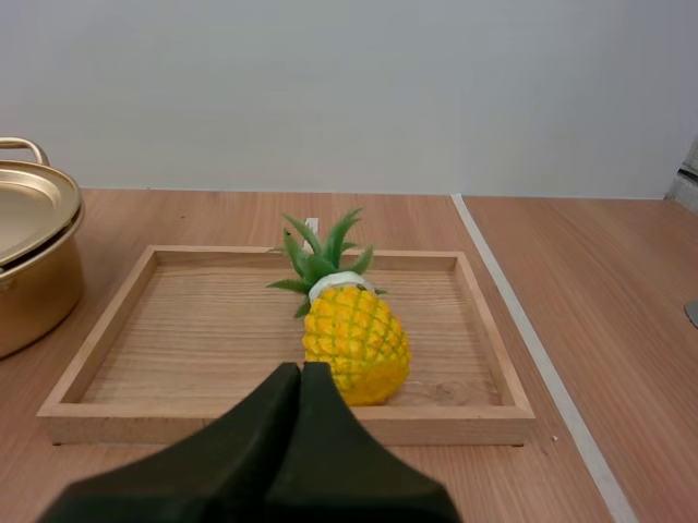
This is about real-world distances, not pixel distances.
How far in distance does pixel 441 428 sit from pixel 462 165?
0.328 meters

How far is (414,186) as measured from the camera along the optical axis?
0.487 meters

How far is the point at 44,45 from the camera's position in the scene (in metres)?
0.384

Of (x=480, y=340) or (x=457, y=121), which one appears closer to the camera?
(x=480, y=340)

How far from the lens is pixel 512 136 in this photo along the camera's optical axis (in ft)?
1.499

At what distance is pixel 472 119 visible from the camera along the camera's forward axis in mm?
443

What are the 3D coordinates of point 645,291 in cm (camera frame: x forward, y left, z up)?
(36.2, -25.4, -2.2)

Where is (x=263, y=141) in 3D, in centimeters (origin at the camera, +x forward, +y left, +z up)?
(44.8, 9.4, 13.3)

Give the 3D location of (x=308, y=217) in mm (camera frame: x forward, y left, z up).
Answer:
(439, 45, 50)

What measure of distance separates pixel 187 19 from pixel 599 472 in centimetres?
46.2

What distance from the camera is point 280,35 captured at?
387mm

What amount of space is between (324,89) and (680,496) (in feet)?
1.339

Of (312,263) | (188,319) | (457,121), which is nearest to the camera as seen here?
(312,263)

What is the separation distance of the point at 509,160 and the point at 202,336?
37.5 centimetres

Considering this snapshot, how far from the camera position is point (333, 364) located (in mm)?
211

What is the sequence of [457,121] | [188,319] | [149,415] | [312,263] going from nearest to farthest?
[149,415], [312,263], [188,319], [457,121]

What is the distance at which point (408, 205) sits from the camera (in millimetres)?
469

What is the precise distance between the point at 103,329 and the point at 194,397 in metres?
0.077

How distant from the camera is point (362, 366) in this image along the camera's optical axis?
0.682 feet

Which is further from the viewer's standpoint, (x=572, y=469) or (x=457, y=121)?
(x=457, y=121)

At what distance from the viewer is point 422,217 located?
450 millimetres

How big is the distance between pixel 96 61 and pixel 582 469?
1.654 feet

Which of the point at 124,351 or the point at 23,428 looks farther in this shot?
the point at 124,351
